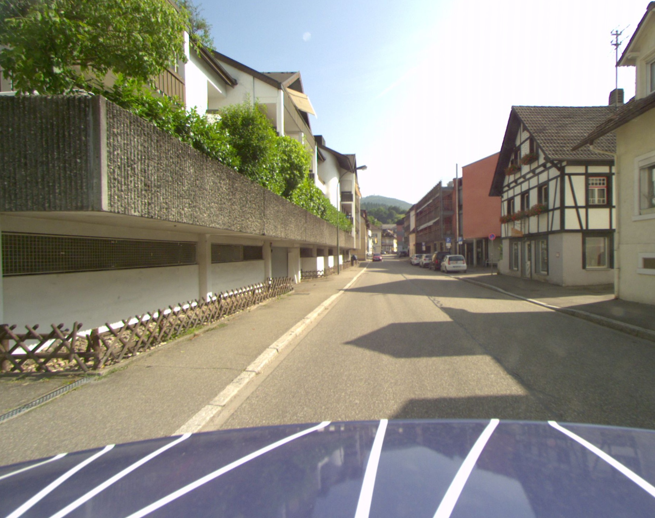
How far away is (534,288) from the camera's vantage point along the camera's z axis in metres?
13.2

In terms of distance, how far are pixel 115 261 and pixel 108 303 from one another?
0.79 metres

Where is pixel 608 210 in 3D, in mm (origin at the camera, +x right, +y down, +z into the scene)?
(11733, -2032, 11808)

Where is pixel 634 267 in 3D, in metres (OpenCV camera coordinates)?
(8.79, 0.26, 7.98)

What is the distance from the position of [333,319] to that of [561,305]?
753cm

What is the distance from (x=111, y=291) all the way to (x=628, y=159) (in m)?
13.2

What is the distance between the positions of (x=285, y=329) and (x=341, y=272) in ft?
66.3

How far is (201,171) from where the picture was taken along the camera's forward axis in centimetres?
638

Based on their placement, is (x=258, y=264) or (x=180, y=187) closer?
(x=180, y=187)

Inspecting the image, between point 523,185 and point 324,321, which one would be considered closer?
point 324,321

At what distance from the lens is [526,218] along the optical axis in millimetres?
15510

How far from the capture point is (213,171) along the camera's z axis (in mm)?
6780

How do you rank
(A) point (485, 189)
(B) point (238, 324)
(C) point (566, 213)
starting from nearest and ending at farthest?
(B) point (238, 324)
(C) point (566, 213)
(A) point (485, 189)

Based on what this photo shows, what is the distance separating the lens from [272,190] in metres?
10.7

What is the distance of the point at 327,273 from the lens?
68.9ft

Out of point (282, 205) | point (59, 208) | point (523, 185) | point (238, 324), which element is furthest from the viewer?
point (523, 185)

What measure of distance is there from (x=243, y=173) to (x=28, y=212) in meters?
4.37

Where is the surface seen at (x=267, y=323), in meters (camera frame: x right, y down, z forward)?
(-1.29, 1.48, 7.94)

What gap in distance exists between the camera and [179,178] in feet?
18.8

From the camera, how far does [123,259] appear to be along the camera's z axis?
23.6 feet

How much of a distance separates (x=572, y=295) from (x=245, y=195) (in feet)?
39.8

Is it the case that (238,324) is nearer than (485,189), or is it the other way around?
(238,324)

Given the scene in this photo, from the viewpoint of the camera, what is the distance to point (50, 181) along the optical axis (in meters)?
4.22
